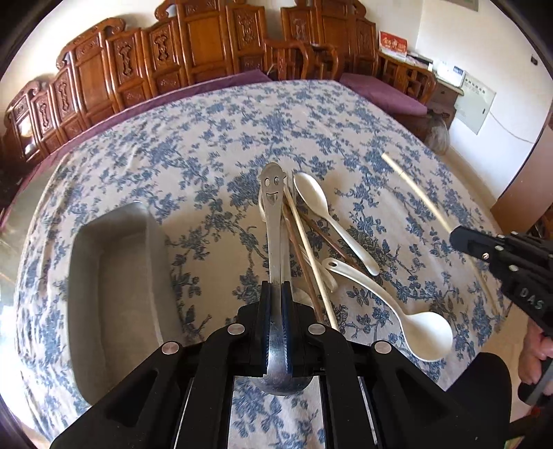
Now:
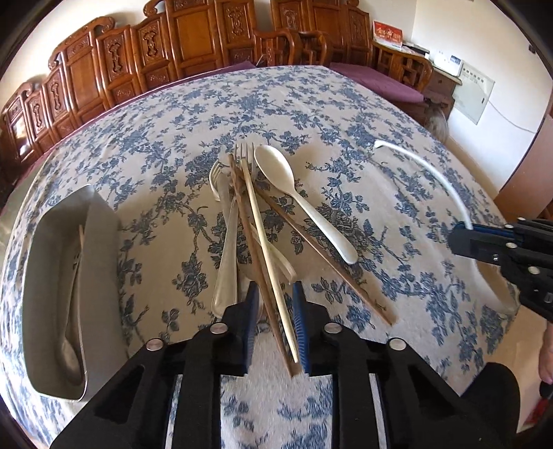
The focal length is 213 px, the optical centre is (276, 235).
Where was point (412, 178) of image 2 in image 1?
[419, 202]
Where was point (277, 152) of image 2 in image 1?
[312, 179]
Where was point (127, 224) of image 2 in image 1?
[176, 239]
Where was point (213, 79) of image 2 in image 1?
[233, 92]
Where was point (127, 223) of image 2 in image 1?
[175, 238]
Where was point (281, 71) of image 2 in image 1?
[297, 86]
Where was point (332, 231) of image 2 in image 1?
[359, 249]
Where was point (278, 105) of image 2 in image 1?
[302, 127]
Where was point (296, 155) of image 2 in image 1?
[325, 181]
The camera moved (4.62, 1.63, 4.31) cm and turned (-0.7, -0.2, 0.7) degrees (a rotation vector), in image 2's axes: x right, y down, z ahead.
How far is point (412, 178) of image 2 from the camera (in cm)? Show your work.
Same point in image 1: (419, 202)
Lens distortion: too large to triangulate
Estimated depth ≈ 23.1 cm
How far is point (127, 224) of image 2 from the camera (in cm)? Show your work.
Same point in image 1: (176, 239)
Lens distortion: too large to triangulate
Estimated depth ≈ 19.5 cm
